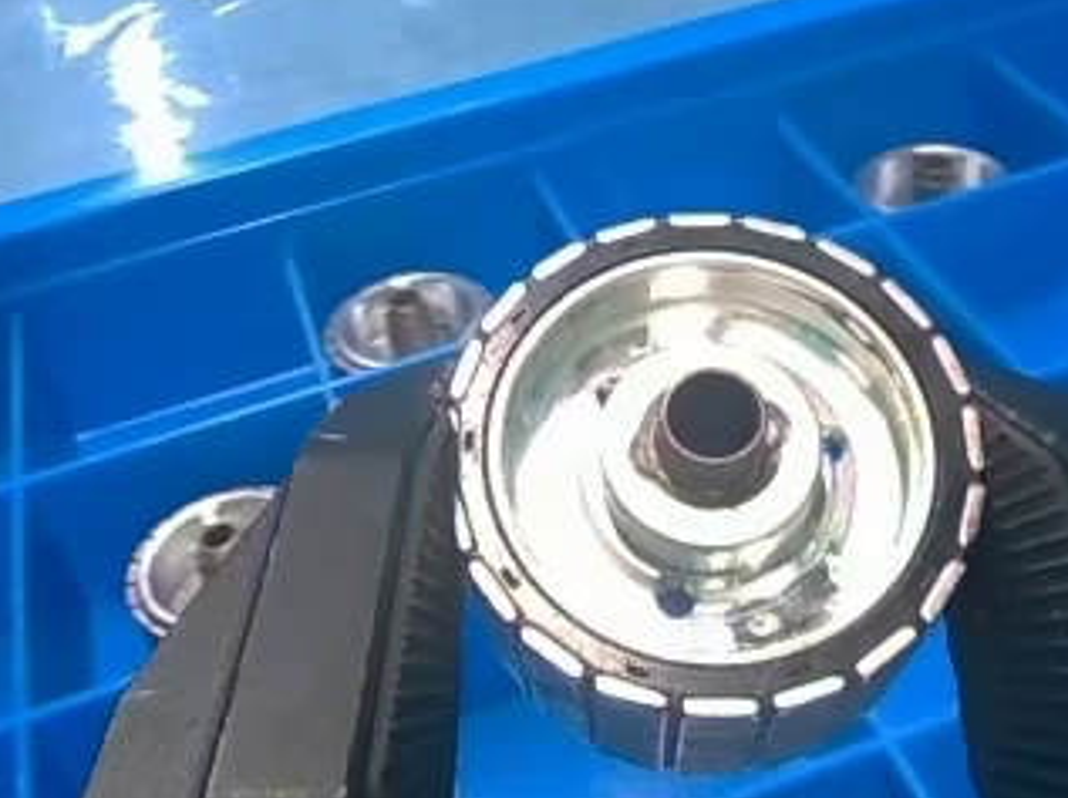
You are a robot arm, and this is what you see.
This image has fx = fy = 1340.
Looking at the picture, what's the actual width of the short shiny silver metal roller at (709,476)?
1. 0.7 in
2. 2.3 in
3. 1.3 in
3. 1.3 in

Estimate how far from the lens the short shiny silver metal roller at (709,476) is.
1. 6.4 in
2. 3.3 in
2. 3.3 in

